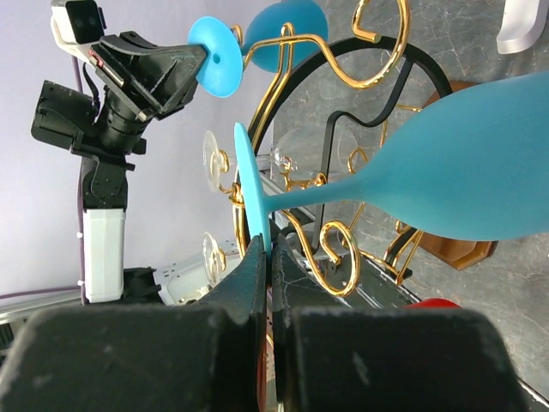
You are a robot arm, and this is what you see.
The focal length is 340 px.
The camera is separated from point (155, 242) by 903 mm.
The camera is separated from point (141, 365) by 30 mm.
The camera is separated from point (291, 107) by 752 mm.
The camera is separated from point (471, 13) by 367 mm.
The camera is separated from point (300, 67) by 251 mm.
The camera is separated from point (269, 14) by 363 mm.
